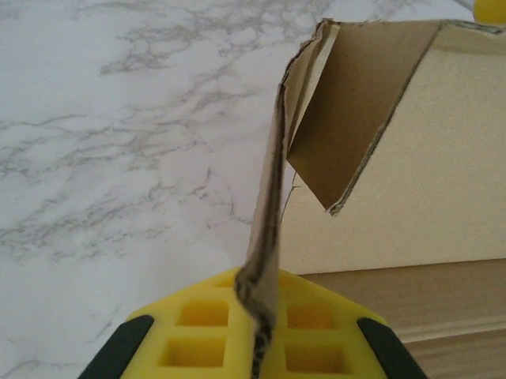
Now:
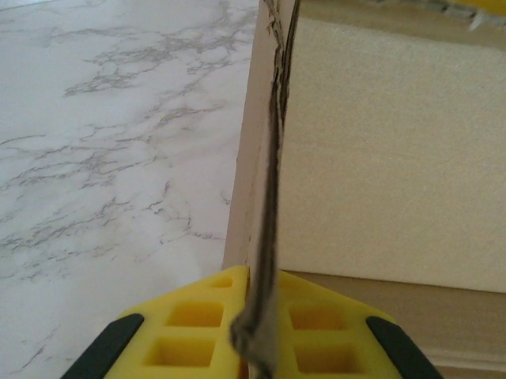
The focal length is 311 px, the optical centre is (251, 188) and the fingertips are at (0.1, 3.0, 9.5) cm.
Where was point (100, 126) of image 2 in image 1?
[139, 108]
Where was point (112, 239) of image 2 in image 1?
[162, 222]
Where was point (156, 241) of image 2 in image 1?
[204, 225]
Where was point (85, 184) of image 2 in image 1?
[131, 167]
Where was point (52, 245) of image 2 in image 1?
[107, 227]
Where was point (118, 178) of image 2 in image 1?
[161, 162]
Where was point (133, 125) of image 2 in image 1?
[170, 108]
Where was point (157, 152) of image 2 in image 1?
[196, 137]
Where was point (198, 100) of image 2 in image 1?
[232, 85]
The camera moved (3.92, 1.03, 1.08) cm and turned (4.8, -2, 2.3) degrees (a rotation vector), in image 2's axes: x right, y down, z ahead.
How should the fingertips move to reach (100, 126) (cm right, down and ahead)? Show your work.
Match in image 1: (139, 108)
Lens distortion: small
Corrected for the turn = (139, 108) rotated by (-4.8, 2, -2.3) degrees = (150, 140)
Disparity in x = 150 − 100 = 50 px
Pixels from centre = 150 − 251 = -101 px
Depth = (focal length × move right − pixels from centre × move ahead) / disparity = (311 × 3.92 − (-101) × 1.08) / 50 = (1219.12 − (-109.08)) / 50 = 1328.2 / 50 = 26.6 cm
Right of the camera ≈ -13.1 cm
Down from the camera ≈ -5.3 cm
Offset = (right, down, depth) − fingertips = (-13.1, -5.3, 26.6) − (0.1, 3.0, 9.5) = (-13.2, -8.3, 17.1) cm
Between the fingers? no
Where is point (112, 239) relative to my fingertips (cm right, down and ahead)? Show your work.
Match in image 1: (162, 222)
Lens distortion: small
Corrected for the turn = (162, 222) rotated by (-4.8, 2, -2.3) degrees = (175, 252)
Disparity in x = 175 − 112 = 63 px
Pixels from centre = 175 − 251 = -76 px
Depth = (focal length × move right − pixels from centre × move ahead) / disparity = (311 × 3.92 − (-76) × 1.08) / 63 = (1219.12 − (-82.08)) / 63 = 1301.2 / 63 = 20.7 cm
Right of the camera = (x − centre x) × depth / focal length = (112 − 251) × 20.7 / 311 = -9.3 cm
Down from the camera = (y − centre y) × depth / focal length = (239 − 188) × 20.7 / 311 = 3.4 cm
Offset = (right, down, depth) − fingertips = (-9.3, 3.4, 20.7) − (0.1, 3.0, 9.5) = (-9.4, 0.4, 11.2) cm
Between the fingers? no
